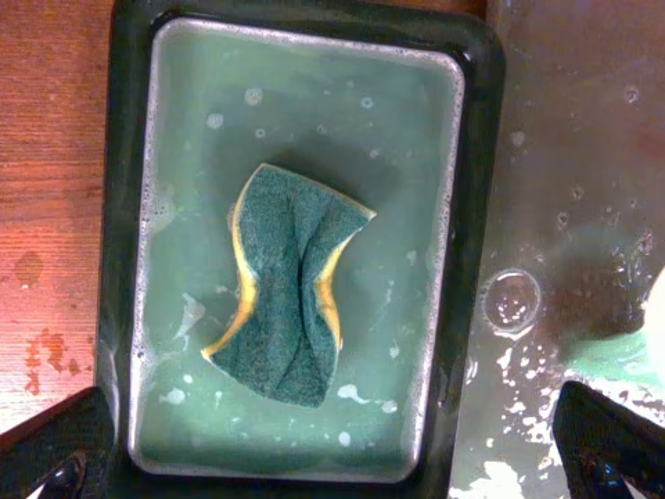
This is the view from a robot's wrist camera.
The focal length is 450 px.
Could you tell me how far apart the spot at (205, 434) and the spot at (119, 302) really are?
=> ~9.4 centimetres
Could you tell me how far apart the spot at (139, 68) and the spot at (14, 275) really are?
=> ~13.4 centimetres
Could you tell me how far apart the spot at (196, 79) and the spot at (171, 392) really are?
=> ~17.6 centimetres
How far away from the viewer does the spot at (550, 198) sit?
=> ~27.3 centimetres
